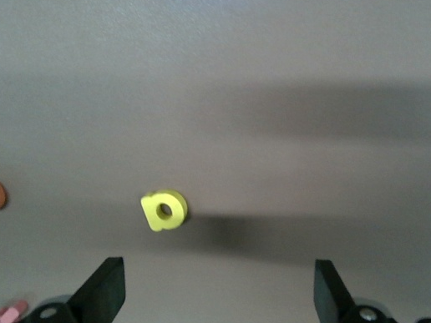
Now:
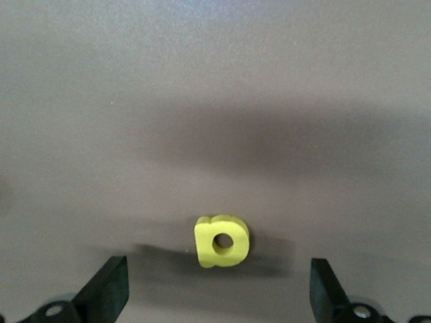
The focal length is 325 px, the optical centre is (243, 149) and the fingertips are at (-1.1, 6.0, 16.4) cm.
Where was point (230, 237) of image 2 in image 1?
[169, 206]
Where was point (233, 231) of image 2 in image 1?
[170, 201]
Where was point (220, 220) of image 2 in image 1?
[160, 193]
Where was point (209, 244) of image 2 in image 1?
[154, 212]
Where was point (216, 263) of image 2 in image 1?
[163, 227]
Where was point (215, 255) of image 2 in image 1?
[160, 221]
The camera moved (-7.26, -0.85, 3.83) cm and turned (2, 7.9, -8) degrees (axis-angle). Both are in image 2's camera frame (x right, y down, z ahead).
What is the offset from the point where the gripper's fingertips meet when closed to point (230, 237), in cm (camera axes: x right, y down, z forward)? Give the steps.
Same point in image 1: (169, 206)
Lens distortion: small
With the camera's turn undone = (169, 206) rotated by (-2, -7.9, 8) degrees = (111, 206)
Parallax in x = 111 - 230 = -119 px
Pixels from centre = 111 - 243 = -132 px
Depth = (focal length · move right - pixels from centre · move ahead) / parallax = (325 · (-7.26) - (-132) · 3.83) / (-119) = (-2359.5 - (-505.56)) / (-119) = -1853.94 / (-119) = 15.6 cm
Right of the camera = (x - centre x) · depth / focal length = (230 - 243) · 15.6 / 325 = -0.6 cm
Down from the camera = (y - centre y) · depth / focal length = (237 - 149) · 15.6 / 325 = 4.2 cm
From the fingertips = (right, down, depth) - fingertips = (-0.6, 4.2, 15.6) - (-1.1, 6.0, 16.4) = (0.5, -1.8, -0.8) cm
Would the fingertips close on that exact spot? no
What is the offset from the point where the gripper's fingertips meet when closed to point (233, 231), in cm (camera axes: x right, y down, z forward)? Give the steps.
Same point in image 1: (170, 201)
Lens distortion: small
With the camera's turn undone = (170, 201) rotated by (-2, -7.9, 8) degrees = (113, 201)
Parallax in x = 113 - 233 = -120 px
Pixels from centre = 113 - 243 = -130 px
Depth = (focal length · move right - pixels from centre · move ahead) / parallax = (325 · (-7.26) - (-130) · 3.83) / (-120) = (-2359.5 - (-497.9)) / (-120) = -1861.6 / (-120) = 15.5 cm
Right of the camera = (x - centre x) · depth / focal length = (233 - 243) · 15.5 / 325 = -0.5 cm
Down from the camera = (y - centre y) · depth / focal length = (231 - 149) · 15.5 / 325 = 3.9 cm
From the fingertips = (right, down, depth) - fingertips = (-0.5, 3.9, 15.5) - (-1.1, 6.0, 16.4) = (0.6, -2.1, -0.9) cm
Would the fingertips close on that exact spot? no
